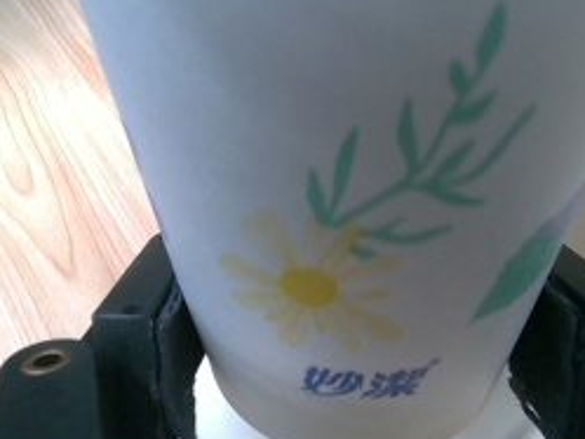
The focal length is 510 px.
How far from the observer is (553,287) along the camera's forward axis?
78 mm

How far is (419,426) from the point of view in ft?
0.250

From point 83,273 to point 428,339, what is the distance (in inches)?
5.72

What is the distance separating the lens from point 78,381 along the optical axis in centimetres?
6.2

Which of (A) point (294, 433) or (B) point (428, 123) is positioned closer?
(B) point (428, 123)

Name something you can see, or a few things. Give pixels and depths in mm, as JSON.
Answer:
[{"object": "lowest cup", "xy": [360, 196], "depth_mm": 46}]

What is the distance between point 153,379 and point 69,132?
0.183m

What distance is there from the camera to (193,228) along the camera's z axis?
56 mm

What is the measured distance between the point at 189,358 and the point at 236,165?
0.046m

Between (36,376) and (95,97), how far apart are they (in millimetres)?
203

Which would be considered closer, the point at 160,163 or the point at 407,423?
the point at 160,163

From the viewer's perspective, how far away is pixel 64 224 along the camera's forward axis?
19.1 centimetres

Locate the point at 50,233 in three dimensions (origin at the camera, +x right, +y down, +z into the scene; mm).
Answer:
(-89, 5, 188)

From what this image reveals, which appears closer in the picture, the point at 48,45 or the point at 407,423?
the point at 407,423

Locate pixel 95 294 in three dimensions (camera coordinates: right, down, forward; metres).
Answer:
(-0.065, 0.025, 0.170)

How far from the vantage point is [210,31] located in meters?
0.038

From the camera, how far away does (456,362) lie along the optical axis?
66mm

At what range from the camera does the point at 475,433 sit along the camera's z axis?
12.8 centimetres
